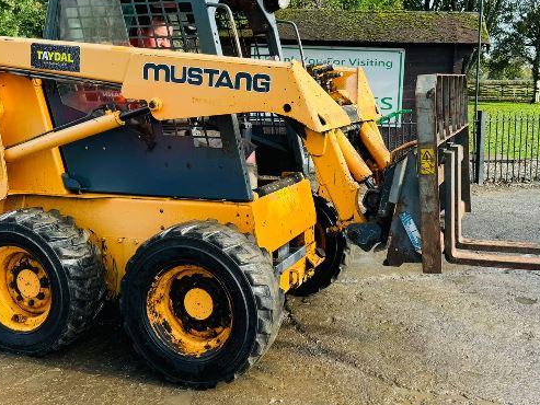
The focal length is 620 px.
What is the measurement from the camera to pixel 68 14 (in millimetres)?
4509

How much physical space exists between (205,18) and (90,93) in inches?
37.9

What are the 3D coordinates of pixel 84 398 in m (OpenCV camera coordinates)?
(-1.09, 1.17, 3.91)

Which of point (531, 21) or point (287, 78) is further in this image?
point (531, 21)

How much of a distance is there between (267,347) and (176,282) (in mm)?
715

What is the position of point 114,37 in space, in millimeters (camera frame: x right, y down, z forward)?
(-1071, -1142, 4358)

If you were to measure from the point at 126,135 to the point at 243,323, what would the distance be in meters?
1.51

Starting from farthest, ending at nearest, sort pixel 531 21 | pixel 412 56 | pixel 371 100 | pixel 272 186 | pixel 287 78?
pixel 531 21
pixel 412 56
pixel 371 100
pixel 272 186
pixel 287 78

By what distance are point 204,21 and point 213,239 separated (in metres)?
1.44

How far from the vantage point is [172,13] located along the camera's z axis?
4146 millimetres

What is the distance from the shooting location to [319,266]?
541 centimetres

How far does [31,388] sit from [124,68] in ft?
6.77

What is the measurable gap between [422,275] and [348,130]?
1857 millimetres

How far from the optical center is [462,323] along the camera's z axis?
4.88 metres

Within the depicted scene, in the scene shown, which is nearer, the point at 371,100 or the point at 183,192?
the point at 183,192

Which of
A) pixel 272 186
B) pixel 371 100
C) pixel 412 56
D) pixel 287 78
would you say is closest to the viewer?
pixel 287 78

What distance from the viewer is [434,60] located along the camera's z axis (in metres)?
9.97

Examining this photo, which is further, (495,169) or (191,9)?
(495,169)

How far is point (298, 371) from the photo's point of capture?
416 centimetres

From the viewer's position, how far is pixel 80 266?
419 cm

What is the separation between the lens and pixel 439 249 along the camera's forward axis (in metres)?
3.82

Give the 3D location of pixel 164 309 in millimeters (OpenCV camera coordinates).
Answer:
(-660, 672, 4079)

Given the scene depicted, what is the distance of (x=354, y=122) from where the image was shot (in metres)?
4.91
